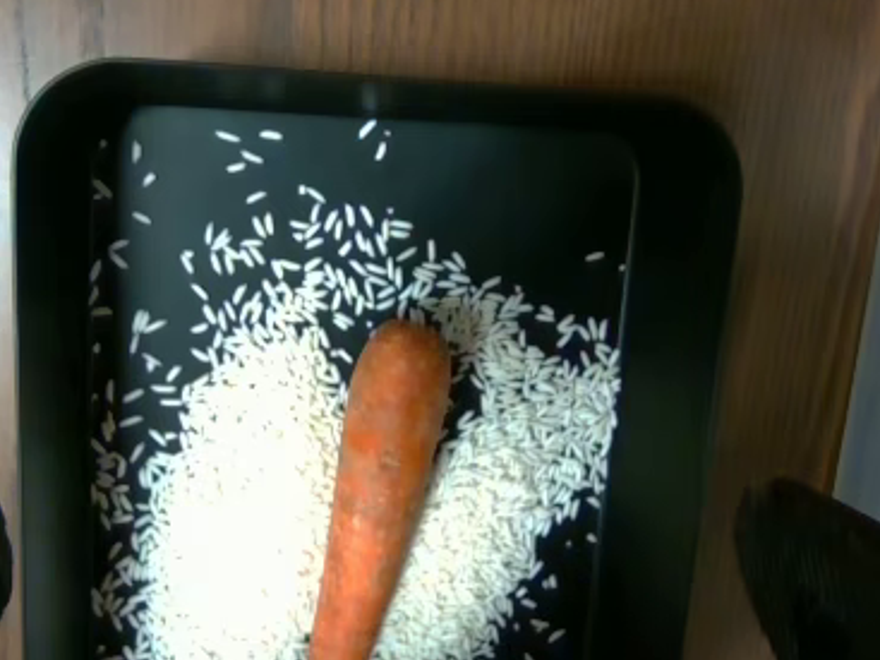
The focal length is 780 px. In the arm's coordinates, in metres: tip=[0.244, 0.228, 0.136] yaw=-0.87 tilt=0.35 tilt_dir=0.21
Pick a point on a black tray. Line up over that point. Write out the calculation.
Black tray: pixel (631, 183)
Where the gripper would land: (285, 290)
Offset right in the image: about 0.109 m
Offset up in the image: about 0.033 m
Image right, in the arm's axes = (cos(yaw), sin(yaw)) = (cos(-0.87), sin(-0.87)) = (0.645, -0.764)
Image up, in the arm's axes = (-sin(yaw), cos(yaw)) = (0.764, 0.645)
Move = offset right * image right + offset up * image up = 0.109 * (0.645, -0.764) + 0.033 * (0.764, 0.645) = (0.096, -0.062) m
Target = tip + move = (0.244, 0.228) + (0.096, -0.062) = (0.340, 0.166) m
Length of the move = sqrt(0.096^2 + (-0.062)^2) = 0.114 m
Lined up before moving (within 0.02 m)? 0.114 >= 0.02, so no
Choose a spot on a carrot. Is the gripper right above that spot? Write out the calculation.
Carrot: pixel (396, 402)
Where the gripper would land: (285, 290)
Offset right in the image: about 0.029 m
Offset up in the image: about -0.027 m
Image right, in the arm's axes = (cos(yaw), sin(yaw)) = (cos(-0.87), sin(-0.87)) = (0.645, -0.764)
Image up, in the arm's axes = (-sin(yaw), cos(yaw)) = (0.764, 0.645)
Move = offset right * image right + offset up * image up = 0.029 * (0.645, -0.764) + (-0.027) * (0.764, 0.645) = (-0.002, -0.040) m
Target = tip + move = (0.244, 0.228) + (-0.002, -0.040) = (0.242, 0.188) m
Length of the move = sqrt((-0.002)^2 + (-0.040)^2) = 0.040 m
Lined up (within 0.02 m)? 0.040 >= 0.02, so no
